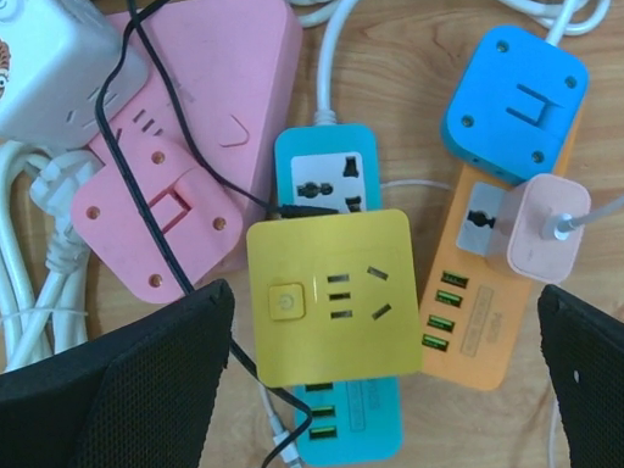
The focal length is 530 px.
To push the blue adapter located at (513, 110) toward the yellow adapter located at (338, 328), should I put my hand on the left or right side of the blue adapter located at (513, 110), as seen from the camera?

Right.

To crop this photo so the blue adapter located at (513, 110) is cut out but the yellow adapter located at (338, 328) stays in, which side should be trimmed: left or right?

Right.

